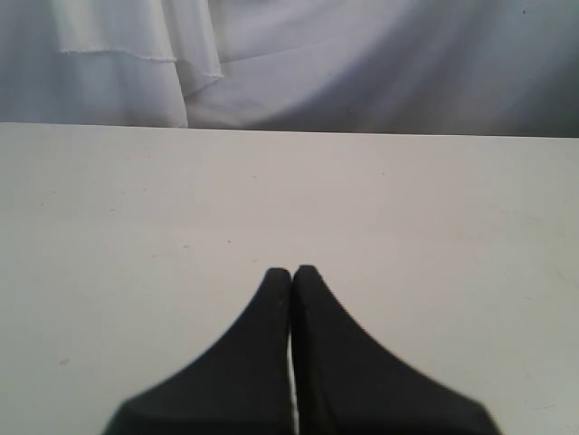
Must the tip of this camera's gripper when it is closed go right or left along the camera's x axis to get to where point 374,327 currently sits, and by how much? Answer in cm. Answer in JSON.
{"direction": "right", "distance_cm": 6.5}

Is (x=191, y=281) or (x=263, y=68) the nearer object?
(x=191, y=281)

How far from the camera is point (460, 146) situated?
616 millimetres

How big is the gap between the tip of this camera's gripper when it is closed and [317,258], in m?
0.300

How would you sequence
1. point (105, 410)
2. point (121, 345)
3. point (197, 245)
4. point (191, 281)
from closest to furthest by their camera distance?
point (105, 410)
point (121, 345)
point (191, 281)
point (197, 245)

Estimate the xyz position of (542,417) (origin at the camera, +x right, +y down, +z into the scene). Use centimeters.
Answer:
(16.2, 14.0, 28.6)

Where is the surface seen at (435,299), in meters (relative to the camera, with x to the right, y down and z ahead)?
(0.123, 0.085, 0.373)

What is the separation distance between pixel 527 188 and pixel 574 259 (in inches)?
4.94

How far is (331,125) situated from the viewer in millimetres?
850

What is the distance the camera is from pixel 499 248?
428mm

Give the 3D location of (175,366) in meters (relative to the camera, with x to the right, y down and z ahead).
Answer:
(-0.080, 0.120, 0.320)

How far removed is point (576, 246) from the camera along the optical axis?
0.430 metres

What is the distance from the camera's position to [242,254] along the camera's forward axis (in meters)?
0.423

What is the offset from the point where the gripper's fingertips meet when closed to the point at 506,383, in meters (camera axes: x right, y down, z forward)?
(0.147, 0.095, 0.187)

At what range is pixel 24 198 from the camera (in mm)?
509

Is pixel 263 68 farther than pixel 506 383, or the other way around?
pixel 263 68

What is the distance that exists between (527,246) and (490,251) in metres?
0.040

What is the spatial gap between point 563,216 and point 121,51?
2.318 feet

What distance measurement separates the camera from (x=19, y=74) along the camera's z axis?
2.653ft

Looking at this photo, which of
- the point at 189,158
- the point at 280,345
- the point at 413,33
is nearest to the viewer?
the point at 280,345

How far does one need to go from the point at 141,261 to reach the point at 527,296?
0.339m

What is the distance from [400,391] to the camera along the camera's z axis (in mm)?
61

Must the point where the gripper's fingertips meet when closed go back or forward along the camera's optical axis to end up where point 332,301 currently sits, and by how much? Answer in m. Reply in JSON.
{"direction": "back", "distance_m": 0.025}

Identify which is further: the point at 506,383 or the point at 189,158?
the point at 189,158

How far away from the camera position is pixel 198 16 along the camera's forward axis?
75.1 centimetres

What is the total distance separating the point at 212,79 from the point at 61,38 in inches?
10.00

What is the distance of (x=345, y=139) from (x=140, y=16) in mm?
395
